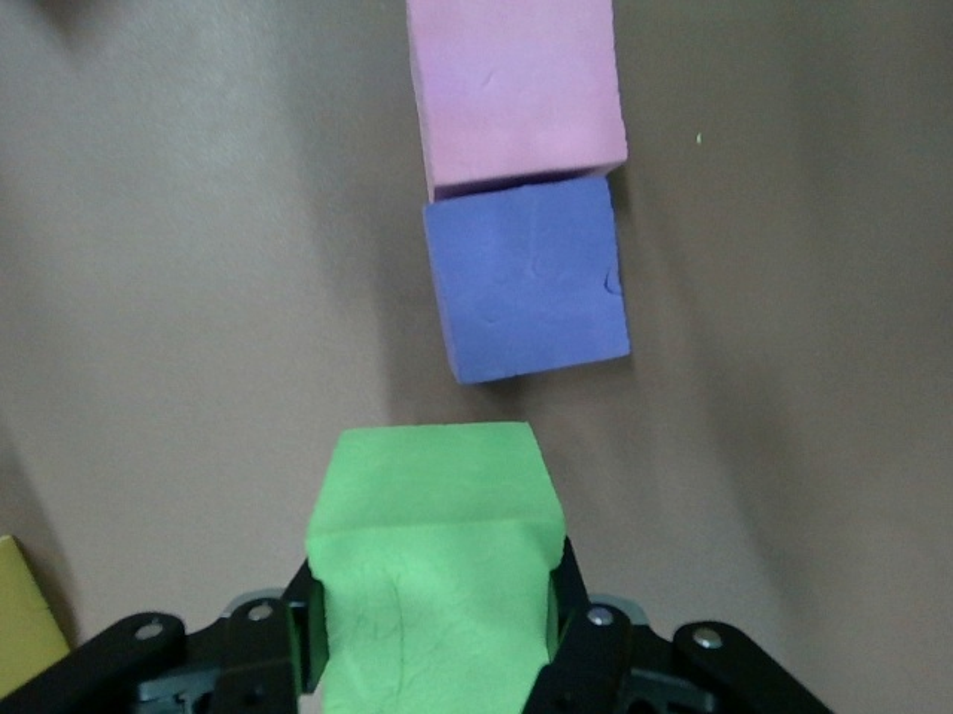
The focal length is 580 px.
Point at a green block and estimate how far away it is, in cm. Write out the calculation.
Position in the image: (438, 527)
Endpoints: (311, 568), (553, 568)
Apparent span = 553 - 311 = 242 px
Physical span: about 5.4 cm
Depth = focal length * physical span / apparent span = 580 * 5.4 / 242 = 12.9 cm
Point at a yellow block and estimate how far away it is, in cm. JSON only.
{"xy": [32, 638], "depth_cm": 23.1}
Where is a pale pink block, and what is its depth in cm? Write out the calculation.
Position in the image: (514, 75)
Endpoints: (417, 100), (617, 78)
Apparent span = sqrt((617 - 417)^2 + (100 - 78)^2) = 201 px
Physical span: about 6.2 cm
Depth = focal length * physical span / apparent span = 580 * 6.2 / 201 = 17.9 cm
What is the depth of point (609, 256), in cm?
18.6
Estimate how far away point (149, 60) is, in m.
0.223
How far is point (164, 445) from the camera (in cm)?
23.9
